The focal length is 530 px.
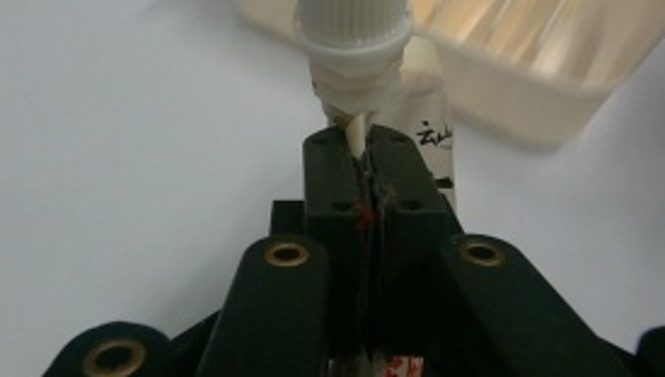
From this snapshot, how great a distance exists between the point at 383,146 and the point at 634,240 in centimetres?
20.0

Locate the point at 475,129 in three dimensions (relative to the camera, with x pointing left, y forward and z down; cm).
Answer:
(-7.6, 28.4, -3.2)

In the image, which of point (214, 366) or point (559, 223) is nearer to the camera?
point (214, 366)

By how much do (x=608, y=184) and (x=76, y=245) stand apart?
253 millimetres

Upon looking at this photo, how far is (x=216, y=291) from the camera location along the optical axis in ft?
0.712

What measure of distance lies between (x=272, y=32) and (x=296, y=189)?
12.1 centimetres

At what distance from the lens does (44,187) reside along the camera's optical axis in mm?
240

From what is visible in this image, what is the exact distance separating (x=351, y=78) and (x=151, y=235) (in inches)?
6.80

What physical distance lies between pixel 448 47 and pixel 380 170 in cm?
17.5

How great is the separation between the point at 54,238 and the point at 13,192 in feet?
0.117

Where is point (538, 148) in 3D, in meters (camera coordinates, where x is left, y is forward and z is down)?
(-0.107, 0.279, -0.021)

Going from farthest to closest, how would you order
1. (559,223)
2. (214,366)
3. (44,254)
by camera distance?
(559,223)
(44,254)
(214,366)

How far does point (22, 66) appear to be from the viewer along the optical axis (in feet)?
0.943

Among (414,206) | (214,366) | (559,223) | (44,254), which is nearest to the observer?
(214,366)

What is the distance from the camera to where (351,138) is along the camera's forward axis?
3.85 inches

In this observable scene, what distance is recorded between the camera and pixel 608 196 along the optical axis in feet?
0.863

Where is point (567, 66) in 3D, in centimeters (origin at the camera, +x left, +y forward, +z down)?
(-14.1, 31.9, -7.4)

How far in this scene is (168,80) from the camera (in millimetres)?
289

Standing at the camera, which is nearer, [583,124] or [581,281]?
[581,281]

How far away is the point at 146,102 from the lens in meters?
0.277

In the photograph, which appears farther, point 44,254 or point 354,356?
point 44,254

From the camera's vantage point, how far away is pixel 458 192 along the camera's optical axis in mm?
257

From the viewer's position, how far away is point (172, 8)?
1.080 ft
